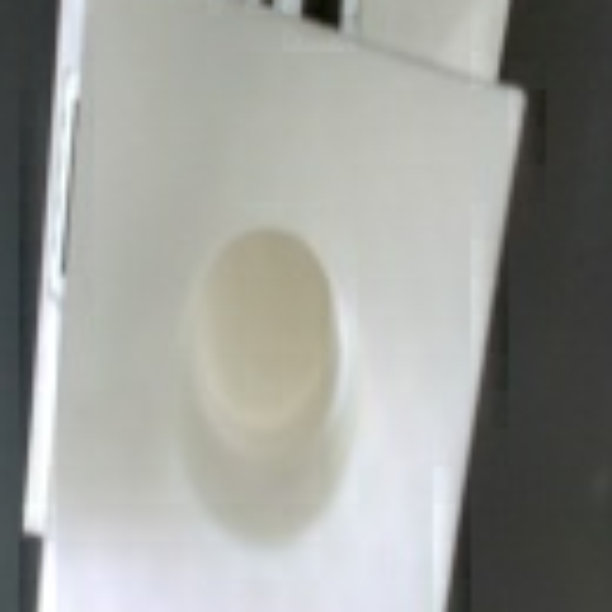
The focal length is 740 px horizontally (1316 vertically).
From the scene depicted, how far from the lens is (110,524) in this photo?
0.326 ft

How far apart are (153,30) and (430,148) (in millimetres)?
37

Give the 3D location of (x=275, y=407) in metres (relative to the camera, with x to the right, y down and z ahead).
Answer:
(-0.005, 0.009, 0.113)

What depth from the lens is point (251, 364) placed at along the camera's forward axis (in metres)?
0.11

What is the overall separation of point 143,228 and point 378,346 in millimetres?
33

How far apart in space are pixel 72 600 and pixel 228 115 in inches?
1.68

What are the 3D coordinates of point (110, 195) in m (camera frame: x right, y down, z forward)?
(-0.025, -0.008, 0.094)

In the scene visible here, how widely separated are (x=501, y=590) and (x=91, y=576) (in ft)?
0.35

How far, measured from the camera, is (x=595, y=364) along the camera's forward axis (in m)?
0.17

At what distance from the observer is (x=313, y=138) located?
96mm

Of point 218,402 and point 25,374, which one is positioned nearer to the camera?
point 218,402

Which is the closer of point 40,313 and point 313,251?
point 313,251

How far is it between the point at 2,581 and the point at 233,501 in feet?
0.29

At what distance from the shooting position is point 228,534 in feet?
0.34

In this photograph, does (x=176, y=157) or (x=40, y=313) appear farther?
(x=40, y=313)

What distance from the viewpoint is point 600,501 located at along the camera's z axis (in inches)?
6.92

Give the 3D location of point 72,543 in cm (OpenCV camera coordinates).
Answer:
(-3.2, 1.8, 9.9)

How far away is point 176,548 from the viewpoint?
10.1cm

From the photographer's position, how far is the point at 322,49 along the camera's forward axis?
0.312ft

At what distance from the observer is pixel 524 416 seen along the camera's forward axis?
0.17 meters
